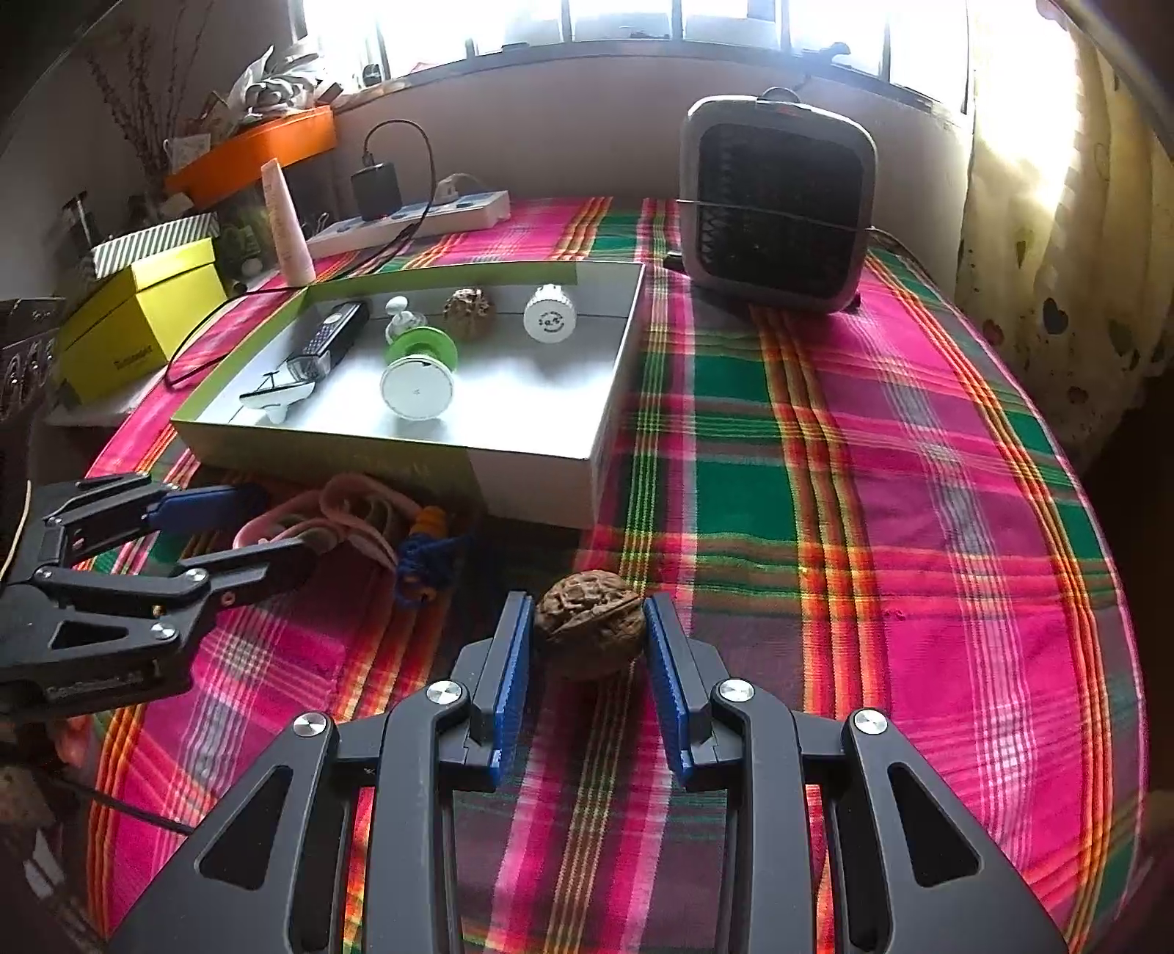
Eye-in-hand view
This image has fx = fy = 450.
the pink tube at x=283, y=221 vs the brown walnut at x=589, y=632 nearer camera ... The brown walnut.
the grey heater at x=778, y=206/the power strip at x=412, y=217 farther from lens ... The power strip.
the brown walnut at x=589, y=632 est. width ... 27 millimetres.
